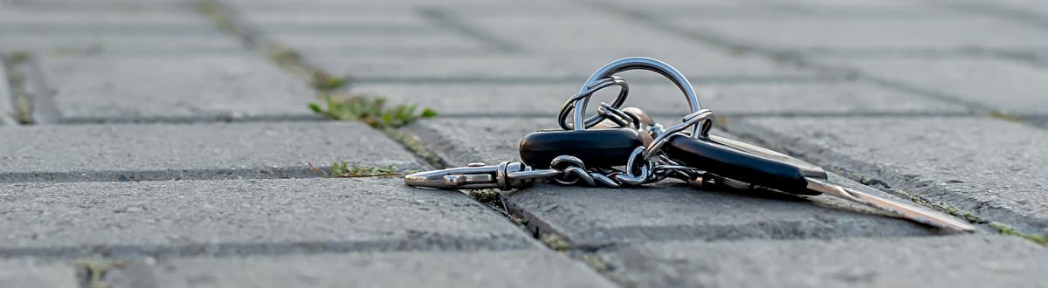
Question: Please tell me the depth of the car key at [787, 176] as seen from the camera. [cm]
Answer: 42.5 centimeters

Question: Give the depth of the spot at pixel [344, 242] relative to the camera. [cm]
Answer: 40.0 centimeters

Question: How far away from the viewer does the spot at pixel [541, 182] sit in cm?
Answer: 45.4 centimeters

